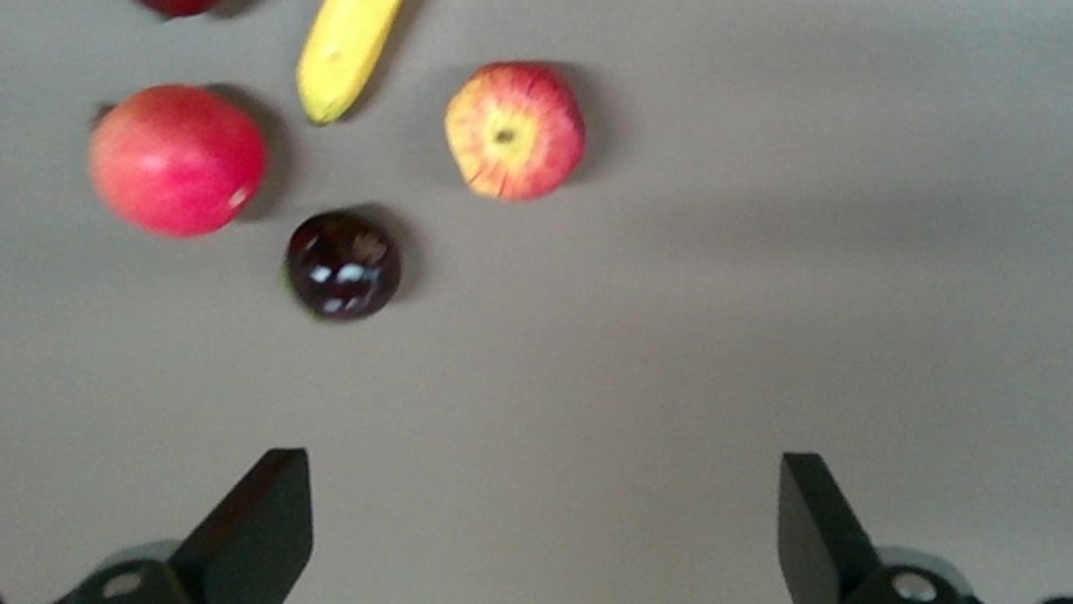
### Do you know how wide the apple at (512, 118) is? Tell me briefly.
Around 0.063 meters, I'd say.

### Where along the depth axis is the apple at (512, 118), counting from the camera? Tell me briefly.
About 0.376 meters.

